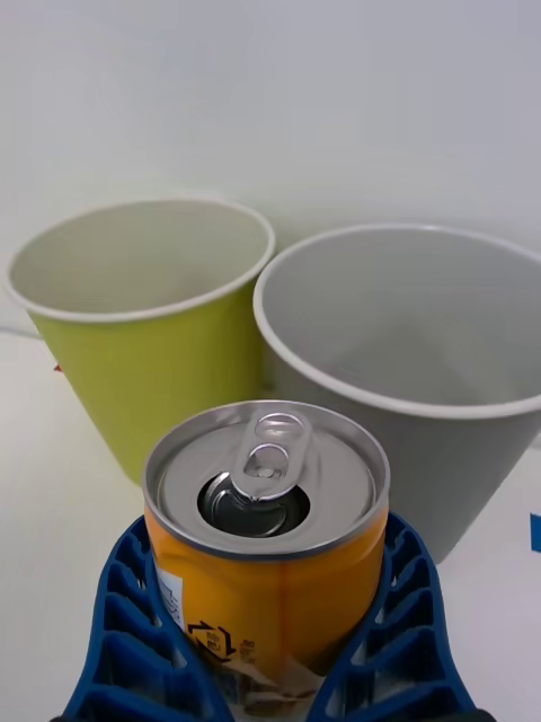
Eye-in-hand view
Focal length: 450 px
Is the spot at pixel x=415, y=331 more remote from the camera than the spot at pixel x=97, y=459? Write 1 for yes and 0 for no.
0
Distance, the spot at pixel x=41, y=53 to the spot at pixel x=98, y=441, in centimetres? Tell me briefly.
The distance is about 37.6 centimetres.
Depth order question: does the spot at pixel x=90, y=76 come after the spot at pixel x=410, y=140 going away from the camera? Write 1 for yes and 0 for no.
1
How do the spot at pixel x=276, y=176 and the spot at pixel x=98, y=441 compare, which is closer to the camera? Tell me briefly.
The nearer one is the spot at pixel x=276, y=176.
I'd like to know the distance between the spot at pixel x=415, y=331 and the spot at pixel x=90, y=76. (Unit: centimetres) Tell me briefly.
Roughly 35.4 centimetres.
